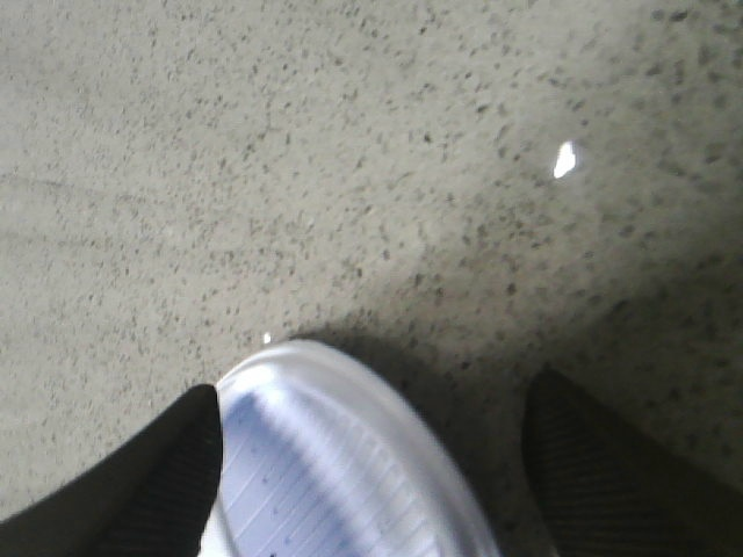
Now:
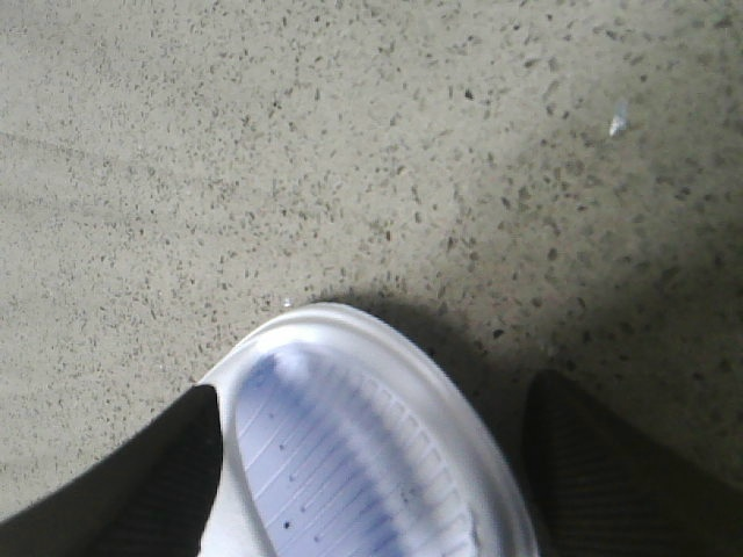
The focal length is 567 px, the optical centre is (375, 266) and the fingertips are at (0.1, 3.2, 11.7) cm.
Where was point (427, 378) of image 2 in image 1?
[396, 415]
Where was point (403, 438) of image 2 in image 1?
[375, 472]
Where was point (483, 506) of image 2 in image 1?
[449, 538]
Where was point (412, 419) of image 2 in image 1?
[383, 455]
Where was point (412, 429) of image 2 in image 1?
[383, 465]
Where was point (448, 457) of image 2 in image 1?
[417, 491]
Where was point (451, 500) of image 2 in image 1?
[420, 532]
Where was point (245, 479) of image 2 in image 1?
[226, 519]
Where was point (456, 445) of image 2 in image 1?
[424, 479]
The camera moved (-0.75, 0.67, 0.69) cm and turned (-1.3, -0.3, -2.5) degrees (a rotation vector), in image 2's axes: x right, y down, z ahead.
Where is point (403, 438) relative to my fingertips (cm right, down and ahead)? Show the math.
Same point in image 1: (375, 472)
Lens distortion: small
Without the rotation = (375, 472) rotated by (1.3, 0.3, 2.5) degrees = (369, 457)
Shift in x = 369 - 403 = -34 px
Pixels from centre = 369 - 375 = -6 px
Depth = (focal length × move right - pixels from centre × move ahead) / shift = (567 × (-0.75) - (-6) × 0.69) / (-34) = (-425.25 - (-4.14)) / (-34) = -421.11 / (-34) = 12.4 cm
Right of the camera = (x - centre x) × depth / focal length = (403 - 375) × 12.4 / 567 = 0.6 cm
Down from the camera = (y - centre y) × depth / focal length = (438 - 266) × 12.4 / 567 = 3.8 cm
From the fingertips = (right, down, depth) - fingertips = (0.6, 3.8, 12.4) - (0.1, 3.2, 11.7) = (0.5, 0.6, 0.7) cm
Between the fingers? yes
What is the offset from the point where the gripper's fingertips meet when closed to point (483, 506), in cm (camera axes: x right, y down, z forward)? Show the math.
Same point in image 1: (449, 538)
Lens distortion: small
Without the rotation = (449, 538) rotated by (1.3, 0.3, 2.5) degrees = (440, 526)
Shift in x = 440 - 483 = -43 px
Pixels from centre = 440 - 375 = 65 px
Depth = (focal length × move right - pixels from centre × move ahead) / shift = (567 × (-0.75) - 65 × 0.69) / (-43) = (-425.25 - 44.85) / (-43) = -470.1 / (-43) = 10.9 cm
Right of the camera = (x - centre x) × depth / focal length = (483 - 375) × 10.9 / 567 = 2.1 cm
Down from the camera = (y - centre y) × depth / focal length = (506 - 266) × 10.9 / 567 = 4.6 cm
From the fingertips = (right, down, depth) - fingertips = (2.1, 4.6, 10.9) - (0.1, 3.2, 11.7) = (2.0, 1.4, -0.8) cm
Between the fingers? maybe
